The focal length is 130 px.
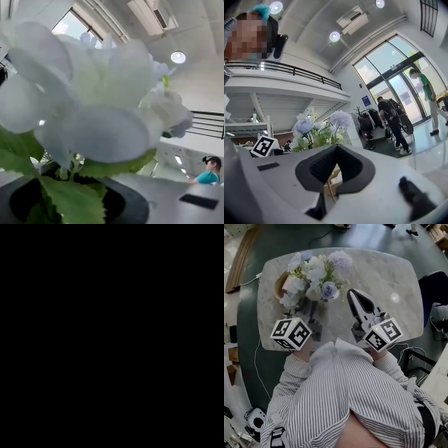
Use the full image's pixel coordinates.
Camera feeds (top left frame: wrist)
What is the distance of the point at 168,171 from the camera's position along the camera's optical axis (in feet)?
22.169

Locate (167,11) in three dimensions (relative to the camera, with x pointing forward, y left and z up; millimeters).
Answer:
(3377, -1941, 2910)

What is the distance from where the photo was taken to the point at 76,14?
3.482 metres

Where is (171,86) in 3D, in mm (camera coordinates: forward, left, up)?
(5628, -2592, 1010)

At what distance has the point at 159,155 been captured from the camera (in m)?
6.468

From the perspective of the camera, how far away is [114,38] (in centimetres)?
424.1

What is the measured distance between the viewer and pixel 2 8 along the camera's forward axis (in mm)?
1338

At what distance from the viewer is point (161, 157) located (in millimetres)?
6601

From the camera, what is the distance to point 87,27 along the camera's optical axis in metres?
3.862

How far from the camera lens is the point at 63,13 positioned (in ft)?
9.597
